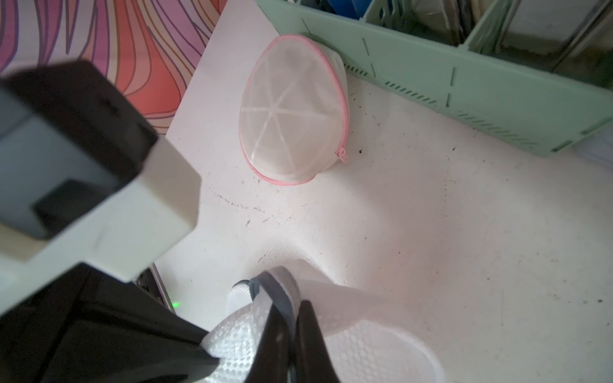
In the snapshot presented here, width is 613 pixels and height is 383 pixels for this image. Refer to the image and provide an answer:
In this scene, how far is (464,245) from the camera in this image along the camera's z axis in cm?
19.8

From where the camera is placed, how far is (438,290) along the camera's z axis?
0.20 meters

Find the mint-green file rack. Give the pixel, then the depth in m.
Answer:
(431, 72), 0.177 m

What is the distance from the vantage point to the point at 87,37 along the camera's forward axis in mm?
380

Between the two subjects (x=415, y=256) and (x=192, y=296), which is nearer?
(x=415, y=256)

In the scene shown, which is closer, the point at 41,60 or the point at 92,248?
the point at 92,248

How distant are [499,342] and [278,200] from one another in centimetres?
25.9

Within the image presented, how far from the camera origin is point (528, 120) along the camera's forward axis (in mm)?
154

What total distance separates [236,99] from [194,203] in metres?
0.36

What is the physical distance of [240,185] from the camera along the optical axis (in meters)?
0.36

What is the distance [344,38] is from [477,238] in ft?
0.71

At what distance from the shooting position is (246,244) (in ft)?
1.10

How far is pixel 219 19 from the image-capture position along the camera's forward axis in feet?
1.47

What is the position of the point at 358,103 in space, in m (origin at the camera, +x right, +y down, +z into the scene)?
(0.078, -0.102, 0.267)

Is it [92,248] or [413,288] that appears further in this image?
[413,288]

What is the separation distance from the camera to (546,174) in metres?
0.18

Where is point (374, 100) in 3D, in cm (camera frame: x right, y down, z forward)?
(9.4, -10.2, 25.8)

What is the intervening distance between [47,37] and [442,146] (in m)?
0.60
